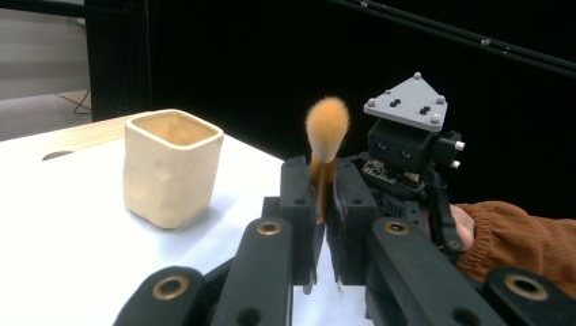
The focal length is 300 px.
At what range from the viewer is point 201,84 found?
4.107 feet

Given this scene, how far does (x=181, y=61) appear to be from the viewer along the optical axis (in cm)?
126.7

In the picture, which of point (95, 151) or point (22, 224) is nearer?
point (22, 224)

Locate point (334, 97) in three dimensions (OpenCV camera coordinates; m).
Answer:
(0.162, -0.231, 1.031)

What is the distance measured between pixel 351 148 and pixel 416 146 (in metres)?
0.88

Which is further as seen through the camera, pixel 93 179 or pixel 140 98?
pixel 140 98

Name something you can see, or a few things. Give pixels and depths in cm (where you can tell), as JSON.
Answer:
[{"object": "cream square cup", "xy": [170, 166], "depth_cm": 29.1}, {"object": "brush", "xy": [326, 128]}]

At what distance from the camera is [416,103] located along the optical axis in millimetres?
213

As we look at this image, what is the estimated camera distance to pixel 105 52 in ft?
3.87

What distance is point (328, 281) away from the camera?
1.111 feet

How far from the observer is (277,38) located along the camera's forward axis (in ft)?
3.45

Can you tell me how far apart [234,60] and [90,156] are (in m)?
0.84

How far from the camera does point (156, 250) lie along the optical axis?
0.31 m

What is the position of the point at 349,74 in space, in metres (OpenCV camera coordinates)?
(0.205, -0.299, 0.986)

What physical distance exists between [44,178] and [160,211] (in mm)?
163

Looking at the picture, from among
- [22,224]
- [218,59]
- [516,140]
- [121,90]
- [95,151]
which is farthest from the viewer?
[121,90]

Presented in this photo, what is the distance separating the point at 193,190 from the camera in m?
0.33

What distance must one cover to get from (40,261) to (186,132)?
18.9 cm
